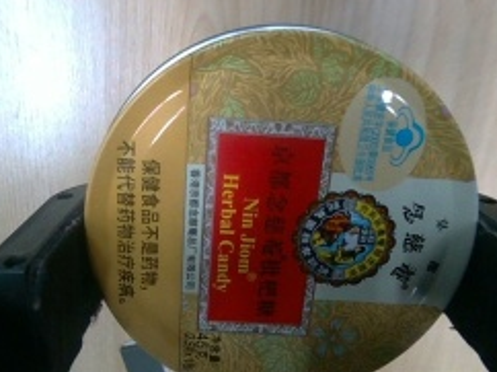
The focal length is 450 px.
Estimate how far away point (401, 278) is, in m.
0.077
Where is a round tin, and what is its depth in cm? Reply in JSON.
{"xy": [282, 208], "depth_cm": 7.3}
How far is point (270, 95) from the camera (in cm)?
6.7
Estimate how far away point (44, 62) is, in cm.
20.6
